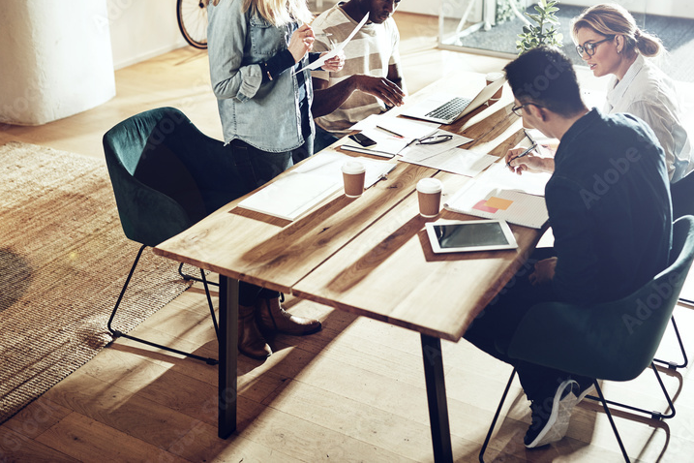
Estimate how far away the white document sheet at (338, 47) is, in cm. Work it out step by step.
Opposite edges: (299, 71), (369, 12)
Physical size ≈ 33.1 cm
Size in the image = √((369 − 299)² + (71 − 12)²) = 92 px
Focal length ≈ 800 px
Depth = focal length × physical size ÷ size in the image = 800 × 33.1 ÷ 92 = 287.8 cm
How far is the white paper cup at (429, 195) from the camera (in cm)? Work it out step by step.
Opposite edges: (429, 177), (429, 217)
Physical size ≈ 11.7 cm
Size in the image = 217 − 177 = 40 px
Depth = focal length × physical size ÷ size in the image = 800 × 11.7 ÷ 40 = 234.0 cm
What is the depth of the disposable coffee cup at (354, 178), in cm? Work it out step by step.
Opposite edges: (352, 160), (356, 197)
Physical size ≈ 11.2 cm
Size in the image = √((356 − 352)² + (197 − 160)²) = 37 px
Depth = focal length × physical size ÷ size in the image = 800 × 11.2 ÷ 37 = 242.2 cm
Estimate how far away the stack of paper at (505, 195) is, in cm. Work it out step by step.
Opposite edges: (449, 199), (548, 219)
Physical size ≈ 30.9 cm
Size in the image = √((548 − 449)² + (219 − 199)²) = 101 px
Depth = focal length × physical size ÷ size in the image = 800 × 30.9 ÷ 101 = 244.8 cm
